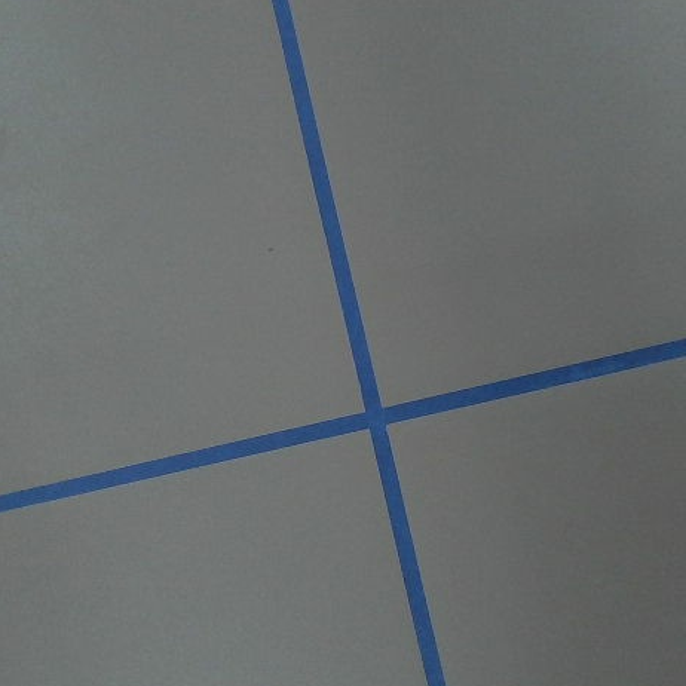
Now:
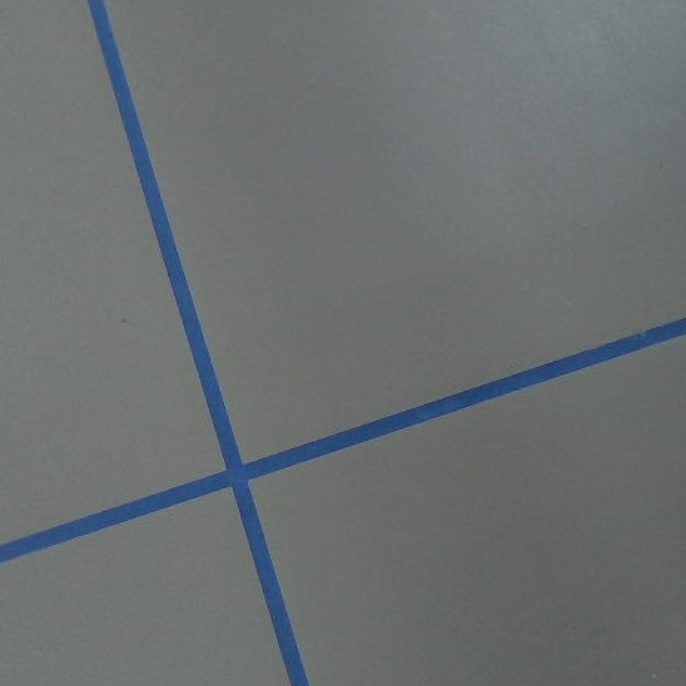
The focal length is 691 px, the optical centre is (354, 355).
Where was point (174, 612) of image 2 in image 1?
[303, 549]
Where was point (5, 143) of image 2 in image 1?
[158, 52]
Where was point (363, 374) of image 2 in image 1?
[516, 325]
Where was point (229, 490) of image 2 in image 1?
[366, 433]
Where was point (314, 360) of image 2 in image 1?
[465, 305]
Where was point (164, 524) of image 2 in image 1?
[298, 461]
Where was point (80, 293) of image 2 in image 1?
[227, 216]
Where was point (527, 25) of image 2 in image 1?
out of view
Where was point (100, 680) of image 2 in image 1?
[226, 607]
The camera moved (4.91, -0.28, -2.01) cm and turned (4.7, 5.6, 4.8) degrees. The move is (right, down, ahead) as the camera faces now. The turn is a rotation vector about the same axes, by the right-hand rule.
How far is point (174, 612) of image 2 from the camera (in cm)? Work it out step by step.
Match in image 1: (303, 549)
Lens distortion: small
With the camera's turn undone = (303, 549) rotated by (-4.7, -5.6, -4.8) degrees = (252, 621)
Parallax in x = 252 - 174 = 78 px
Pixels from centre = 252 - 354 = -102 px
Depth = (focal length * move right - pixels from centre * move ahead) / parallax = (691 * 4.91 - (-102) * (-2.01)) / 78 = (3392.81 - 205.02) / 78 = 3187.79 / 78 = 40.9 cm
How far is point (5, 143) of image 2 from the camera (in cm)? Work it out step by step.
Match in image 1: (158, 52)
Lens distortion: small
With the camera's turn undone = (158, 52) rotated by (-4.7, -5.6, -4.8) degrees = (67, 128)
Parallax in x = 67 - 5 = 62 px
Pixels from centre = 67 - 354 = -287 px
Depth = (focal length * move right - pixels from centre * move ahead) / parallax = (691 * 4.91 - (-287) * (-2.01)) / 62 = (3392.81 - 576.87) / 62 = 2815.94 / 62 = 45.4 cm
